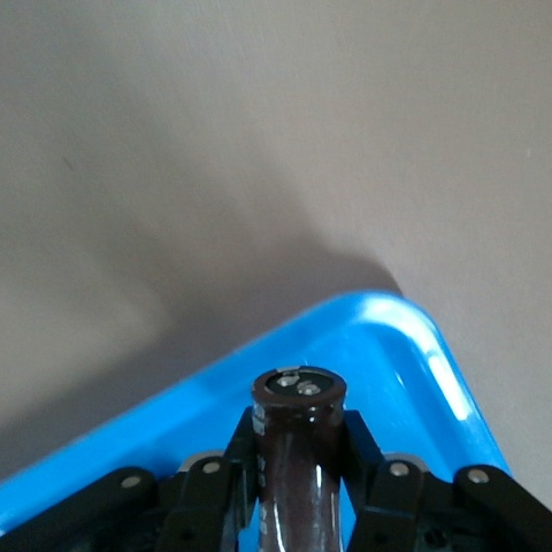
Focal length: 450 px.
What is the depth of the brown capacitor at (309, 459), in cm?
13.5
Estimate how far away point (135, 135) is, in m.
0.17
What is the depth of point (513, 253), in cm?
21.0
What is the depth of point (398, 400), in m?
0.22
